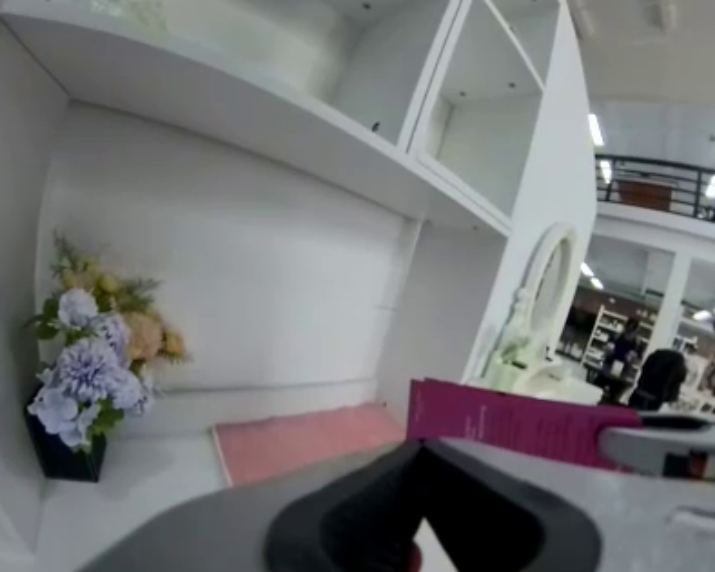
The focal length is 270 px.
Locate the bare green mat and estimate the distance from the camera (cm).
Bare green mat not visible
Looking from the camera, how much further away is the flat pink mat at (309, 438) than point (186, 454)? Answer in cm. Digits only.
10.7
If I'm looking through this camera, how far away is point (265, 467)? Answer in cm. Digits only.
43.2
Which is the far one, point (352, 144) or point (528, 463)?
point (352, 144)
